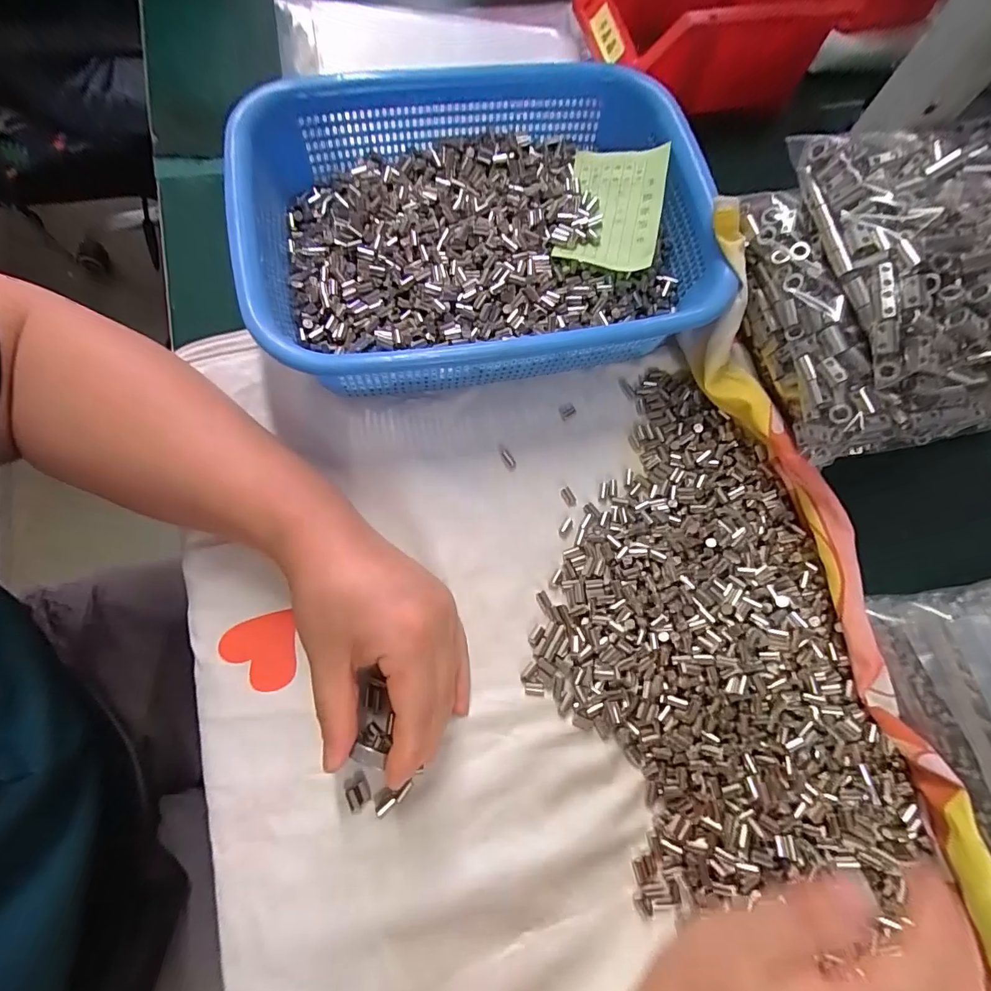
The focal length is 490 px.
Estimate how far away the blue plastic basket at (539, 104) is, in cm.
31.9
